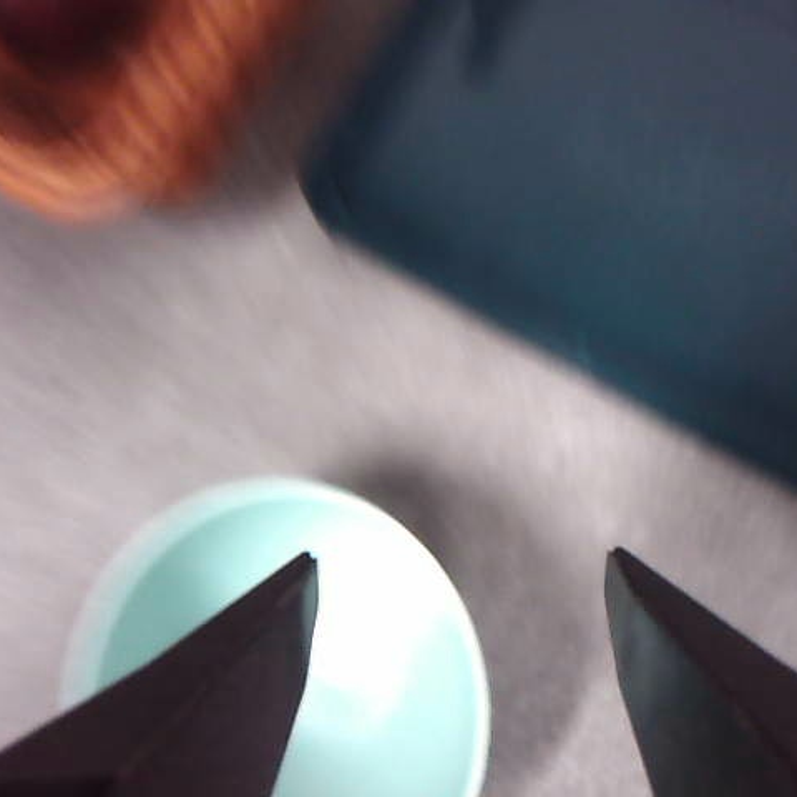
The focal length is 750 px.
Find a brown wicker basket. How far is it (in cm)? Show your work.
Position in the image: (19, 120)
Opposite edges: (112, 34), (112, 213)
Size in pixels = 213 − 34 = 179 px
Real size ≈ 7.4 cm
Depth = focal length × real size / size in pixels = 750 × 7.4 / 179 = 31.0 cm
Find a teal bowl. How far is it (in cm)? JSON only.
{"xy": [391, 723], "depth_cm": 24.3}
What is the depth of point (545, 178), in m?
0.276
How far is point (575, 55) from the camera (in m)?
0.282
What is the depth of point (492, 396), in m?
0.267
